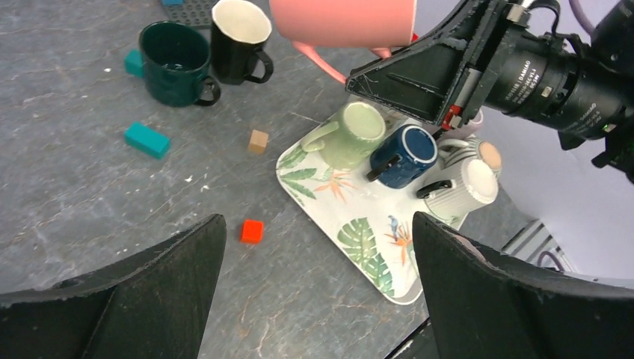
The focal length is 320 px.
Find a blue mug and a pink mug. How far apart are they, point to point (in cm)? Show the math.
Blue mug: at (406, 155), depth: about 50.8 cm
Pink mug: at (371, 24), depth: about 23.1 cm
Difference across the image: about 12.1 cm
Depth difference = 50.8 - 23.1 = 27.7 cm
Straight-line distance = sqrt(difference across the image^2 + depth difference^2) = sqrt(12.1^2 + 27.7^2) = 30.2 cm
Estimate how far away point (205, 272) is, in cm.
12.2
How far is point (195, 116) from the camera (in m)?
0.490
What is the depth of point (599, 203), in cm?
62.7
